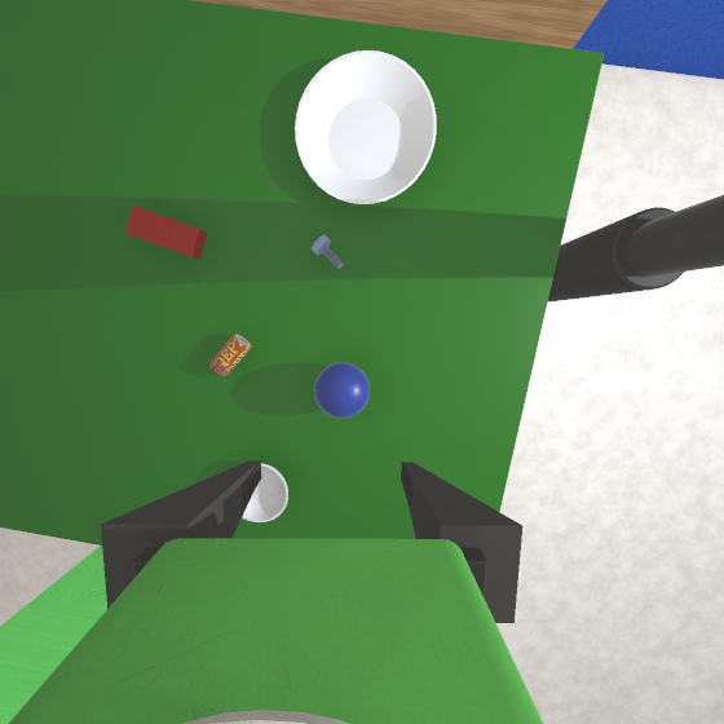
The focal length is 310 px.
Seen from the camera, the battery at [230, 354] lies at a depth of 385 millimeters.
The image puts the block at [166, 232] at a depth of 377 millimeters.
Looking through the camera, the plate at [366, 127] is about 366 millimeters away.
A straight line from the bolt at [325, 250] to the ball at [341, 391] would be 170 millimeters long.
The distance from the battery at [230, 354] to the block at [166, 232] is 166 millimeters.
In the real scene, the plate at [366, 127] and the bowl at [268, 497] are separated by 484 millimeters, point to point.
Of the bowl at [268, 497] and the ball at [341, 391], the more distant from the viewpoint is the bowl.
